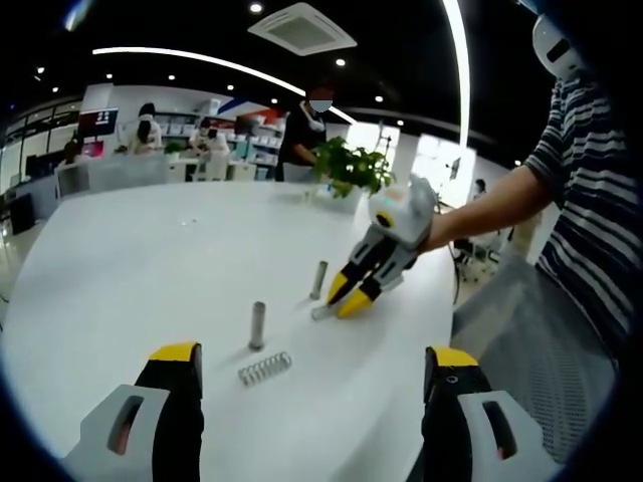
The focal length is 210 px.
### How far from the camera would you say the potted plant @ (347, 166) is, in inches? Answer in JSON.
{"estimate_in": 33.2}

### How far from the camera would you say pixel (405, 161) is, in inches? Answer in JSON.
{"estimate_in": 155.0}

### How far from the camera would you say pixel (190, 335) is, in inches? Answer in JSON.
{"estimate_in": 7.4}

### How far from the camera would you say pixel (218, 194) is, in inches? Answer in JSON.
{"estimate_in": 31.0}

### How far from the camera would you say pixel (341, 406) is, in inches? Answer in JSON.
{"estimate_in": 6.2}

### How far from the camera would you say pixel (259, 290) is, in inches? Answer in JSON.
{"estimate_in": 11.7}

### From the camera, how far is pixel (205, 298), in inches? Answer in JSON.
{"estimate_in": 9.8}

